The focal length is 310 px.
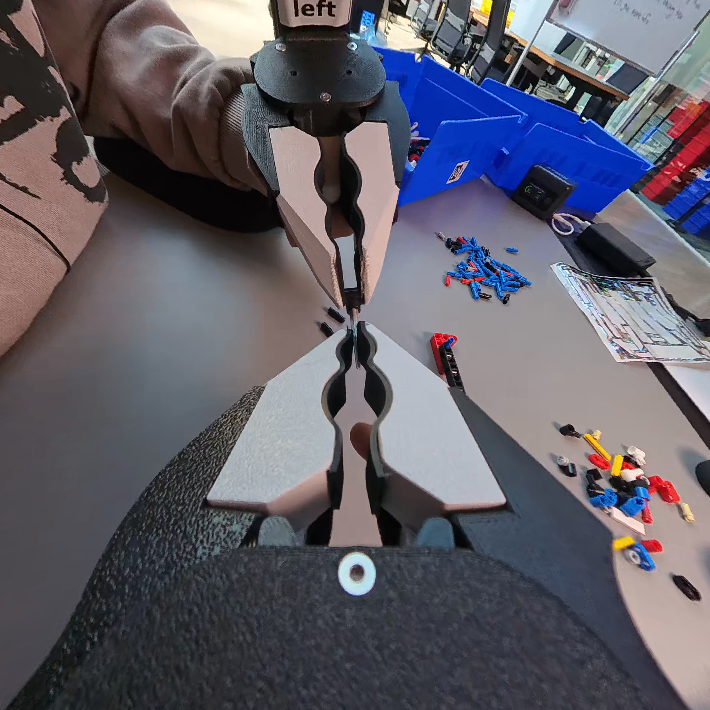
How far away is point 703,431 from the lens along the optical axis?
0.306 metres

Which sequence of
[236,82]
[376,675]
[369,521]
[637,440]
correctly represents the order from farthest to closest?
1. [637,440]
2. [236,82]
3. [369,521]
4. [376,675]

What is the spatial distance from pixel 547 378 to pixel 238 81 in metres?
0.357

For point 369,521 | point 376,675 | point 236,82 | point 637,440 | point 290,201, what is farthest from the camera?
point 637,440

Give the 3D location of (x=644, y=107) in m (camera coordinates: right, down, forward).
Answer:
(3.747, -3.201, 3.964)

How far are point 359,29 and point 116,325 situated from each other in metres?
2.863

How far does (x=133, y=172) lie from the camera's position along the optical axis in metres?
0.280

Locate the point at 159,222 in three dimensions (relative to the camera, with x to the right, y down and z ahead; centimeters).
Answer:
(-16.6, -11.3, 26.8)

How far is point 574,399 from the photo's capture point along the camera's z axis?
0.282 meters

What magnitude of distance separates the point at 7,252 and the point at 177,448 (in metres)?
0.137

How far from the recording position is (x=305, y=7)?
16.4 centimetres

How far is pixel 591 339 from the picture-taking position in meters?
0.350

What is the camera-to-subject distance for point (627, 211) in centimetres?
332.1

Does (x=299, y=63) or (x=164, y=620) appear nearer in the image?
(x=164, y=620)

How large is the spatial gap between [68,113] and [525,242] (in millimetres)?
501

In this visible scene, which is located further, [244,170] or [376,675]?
[244,170]

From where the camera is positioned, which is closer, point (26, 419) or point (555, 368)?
point (26, 419)

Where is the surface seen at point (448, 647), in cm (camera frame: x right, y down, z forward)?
(1.3, 4.0, 4.2)

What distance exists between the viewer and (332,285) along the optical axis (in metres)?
0.152

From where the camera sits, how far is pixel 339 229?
226mm

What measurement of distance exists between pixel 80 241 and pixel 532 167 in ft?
1.957

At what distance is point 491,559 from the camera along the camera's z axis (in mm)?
55

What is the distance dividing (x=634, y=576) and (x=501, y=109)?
24.29 inches
